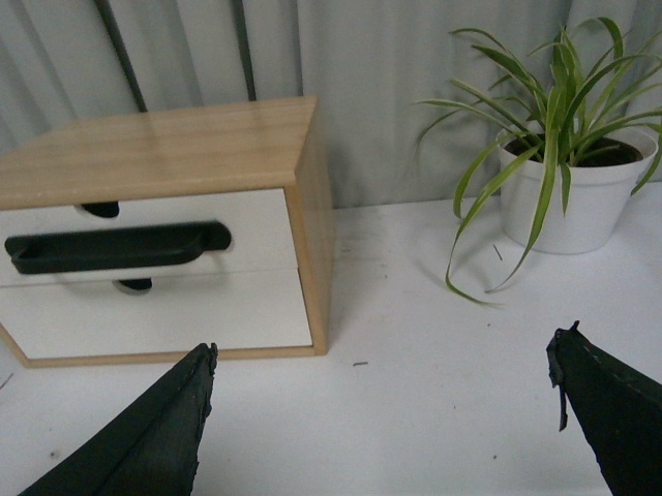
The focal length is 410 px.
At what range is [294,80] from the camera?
563 millimetres

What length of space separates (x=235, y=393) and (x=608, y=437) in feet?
1.24

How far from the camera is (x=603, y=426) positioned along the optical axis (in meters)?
0.08

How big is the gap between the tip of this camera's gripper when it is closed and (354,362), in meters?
0.34

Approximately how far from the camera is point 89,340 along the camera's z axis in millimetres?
439

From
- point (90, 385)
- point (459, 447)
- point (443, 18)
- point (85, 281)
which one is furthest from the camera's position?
point (443, 18)

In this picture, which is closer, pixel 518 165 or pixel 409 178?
pixel 518 165

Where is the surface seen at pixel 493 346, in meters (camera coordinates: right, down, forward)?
(0.169, 0.098, 0.428)

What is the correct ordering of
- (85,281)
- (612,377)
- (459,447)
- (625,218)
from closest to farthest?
(612,377) → (459,447) → (85,281) → (625,218)

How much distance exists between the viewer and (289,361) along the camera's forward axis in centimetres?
44.1

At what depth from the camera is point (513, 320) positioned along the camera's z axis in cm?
45.3

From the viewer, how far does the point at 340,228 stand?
0.65 m

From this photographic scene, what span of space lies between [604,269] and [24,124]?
82.7 cm

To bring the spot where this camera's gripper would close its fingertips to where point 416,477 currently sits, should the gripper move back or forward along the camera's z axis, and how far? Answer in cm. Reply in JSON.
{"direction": "forward", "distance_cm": 22.7}

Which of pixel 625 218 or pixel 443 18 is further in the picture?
pixel 625 218

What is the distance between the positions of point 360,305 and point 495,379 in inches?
6.85

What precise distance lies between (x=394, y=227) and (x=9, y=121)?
593 mm

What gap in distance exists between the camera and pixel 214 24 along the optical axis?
50.9 cm

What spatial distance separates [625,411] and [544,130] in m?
0.56

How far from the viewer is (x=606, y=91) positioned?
0.50 meters

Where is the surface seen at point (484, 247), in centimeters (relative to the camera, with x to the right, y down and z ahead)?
(21.2, -0.8, 57.0)

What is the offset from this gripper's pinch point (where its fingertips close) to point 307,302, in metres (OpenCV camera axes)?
(-0.030, 0.024, 0.289)

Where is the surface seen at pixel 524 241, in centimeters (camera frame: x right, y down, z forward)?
(26.1, -1.6, 55.3)

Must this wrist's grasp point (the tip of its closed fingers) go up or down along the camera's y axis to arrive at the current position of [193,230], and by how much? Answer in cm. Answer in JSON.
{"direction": "up", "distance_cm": 4.1}

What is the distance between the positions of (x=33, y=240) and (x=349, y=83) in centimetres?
42.1

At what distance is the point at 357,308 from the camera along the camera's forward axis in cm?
49.8
